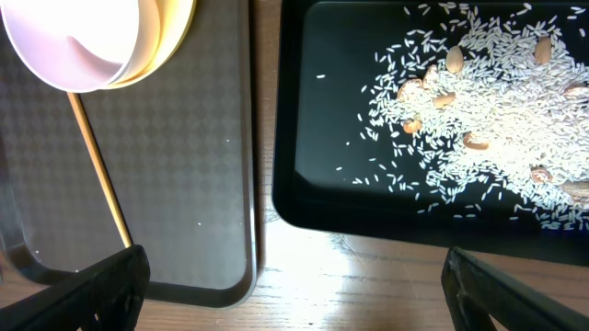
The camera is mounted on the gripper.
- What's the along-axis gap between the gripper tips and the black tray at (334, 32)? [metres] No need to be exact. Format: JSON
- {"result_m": 0.19}
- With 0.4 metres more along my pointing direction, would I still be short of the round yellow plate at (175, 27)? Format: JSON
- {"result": false}
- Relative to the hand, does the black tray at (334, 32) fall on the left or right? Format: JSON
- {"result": "right"}
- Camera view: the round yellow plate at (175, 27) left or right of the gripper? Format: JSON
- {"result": "left"}
